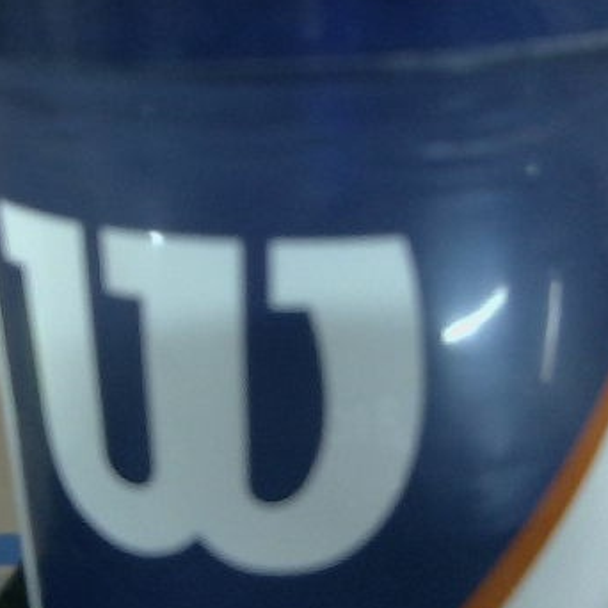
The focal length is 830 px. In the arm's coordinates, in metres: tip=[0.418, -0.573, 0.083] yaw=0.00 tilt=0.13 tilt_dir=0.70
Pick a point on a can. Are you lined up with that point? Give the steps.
Can: pixel (331, 315)
Spot straight below the gripper: (258, 437)
Gap right in the image ≈ 0.022 m
Gap up in the image ≈ 0.028 m
Image right, in the arm's axes = (cos(yaw), sin(yaw)) = (cos(0.00), sin(0.00)) = (1.000, 0.000)
Image up, in the arm's axes = (-sin(yaw), cos(yaw)) = (0.000, 1.000)
Move = gap right · image right + gap up · image up = 0.022 · (1.000, 0.000) + 0.028 · (0.000, 1.000) = (0.022, 0.028) m
Goal = tip + move = (0.418, -0.573) + (0.022, 0.028) = (0.440, -0.545) m
Length of the move = √(0.022² + 0.028²) = 0.036 m
Lined up (within 0.02 m)? 0.036 ≥ 0.02, so no
